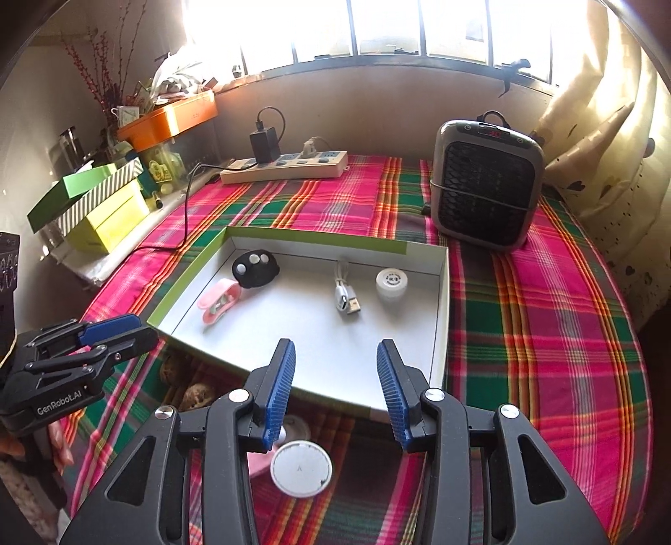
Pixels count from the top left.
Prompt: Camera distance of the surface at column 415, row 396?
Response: The distance from the camera to the surface at column 415, row 396 is 7.6 centimetres.

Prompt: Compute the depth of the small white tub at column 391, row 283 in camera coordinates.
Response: The small white tub at column 391, row 283 sits 21.0 centimetres from the camera.

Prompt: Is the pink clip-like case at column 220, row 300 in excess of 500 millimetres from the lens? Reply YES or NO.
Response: NO

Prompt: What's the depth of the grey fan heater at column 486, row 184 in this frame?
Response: The z-distance from the camera to the grey fan heater at column 486, row 184 is 20.4 centimetres.

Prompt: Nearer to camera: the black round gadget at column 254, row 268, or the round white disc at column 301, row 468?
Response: The nearer to the camera, of the black round gadget at column 254, row 268 and the round white disc at column 301, row 468, is the round white disc.

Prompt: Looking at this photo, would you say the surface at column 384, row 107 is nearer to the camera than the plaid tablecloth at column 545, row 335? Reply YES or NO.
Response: NO

